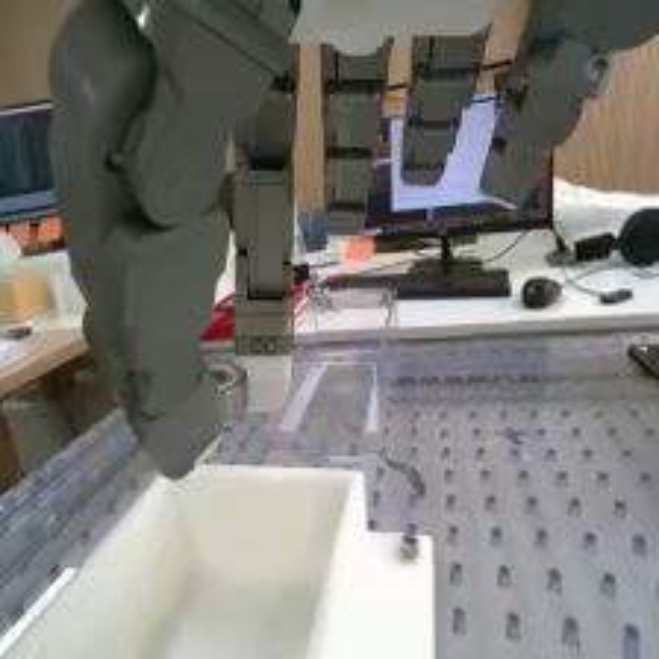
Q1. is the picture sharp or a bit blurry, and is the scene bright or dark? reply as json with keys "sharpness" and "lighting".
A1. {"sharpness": "a bit blurry", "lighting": "bright"}

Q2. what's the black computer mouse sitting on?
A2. the white desk

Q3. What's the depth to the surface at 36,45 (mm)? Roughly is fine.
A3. 2882

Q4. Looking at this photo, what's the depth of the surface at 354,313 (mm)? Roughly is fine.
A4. 474

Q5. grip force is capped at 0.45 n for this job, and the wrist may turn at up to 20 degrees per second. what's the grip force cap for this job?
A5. the grip force is capped at 0.45 n.

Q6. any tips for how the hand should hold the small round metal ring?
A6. pinch it gently by its outer rim between the fingertips so it doesn't slip out.

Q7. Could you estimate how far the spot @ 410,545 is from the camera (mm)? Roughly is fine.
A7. 211

